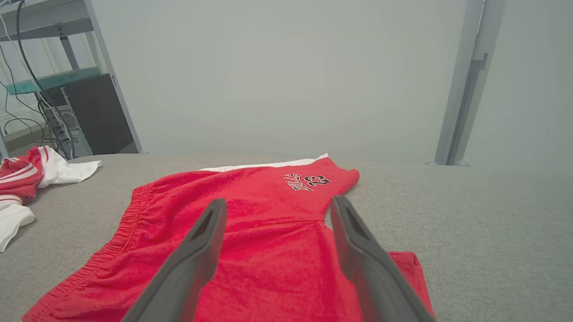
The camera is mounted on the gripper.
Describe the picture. A red garment with a white edge and a small dark print lies on a grey speckled surface in front of two gripper fingers, with another red and white cloth at the left and a pale panel behind.
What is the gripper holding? Nothing that can be seen
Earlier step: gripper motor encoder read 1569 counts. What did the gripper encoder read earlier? 1569 counts
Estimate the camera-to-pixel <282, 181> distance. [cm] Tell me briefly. It's roughly 35.6 centimetres from the lens.
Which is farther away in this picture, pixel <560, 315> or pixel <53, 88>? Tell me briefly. Pixel <53, 88>, by depth.
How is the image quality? The scene is evenly lit and fairly clear, though a little hazy.
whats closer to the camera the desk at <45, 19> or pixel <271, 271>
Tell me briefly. Looks like pixel <271, 271>.
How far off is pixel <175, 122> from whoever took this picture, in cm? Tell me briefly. Estimated at 83.3 centimetres.
